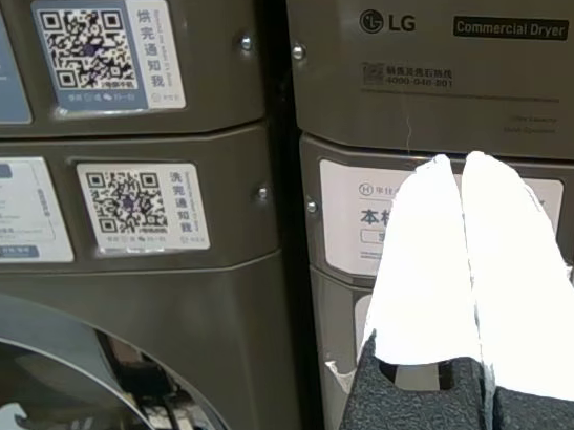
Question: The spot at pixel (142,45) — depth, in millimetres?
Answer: 530 millimetres

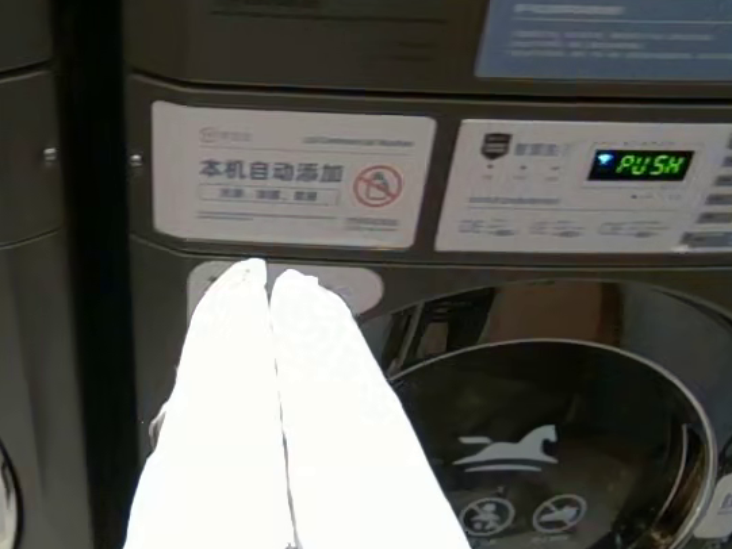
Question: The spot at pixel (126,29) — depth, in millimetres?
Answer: 585 millimetres

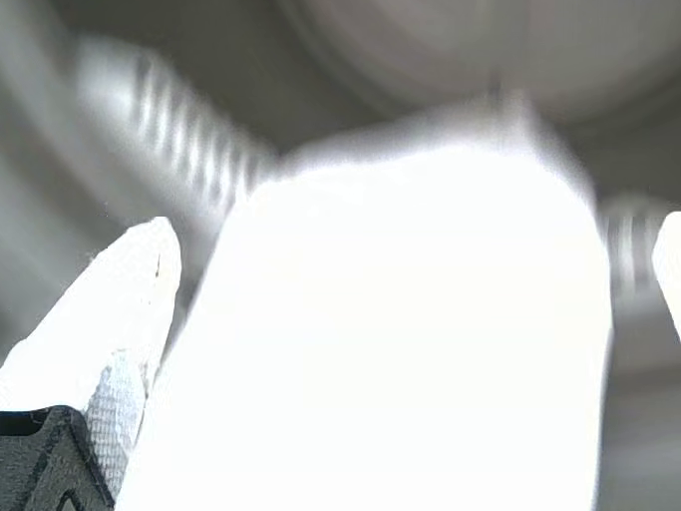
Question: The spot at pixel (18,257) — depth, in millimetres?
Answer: 319 millimetres

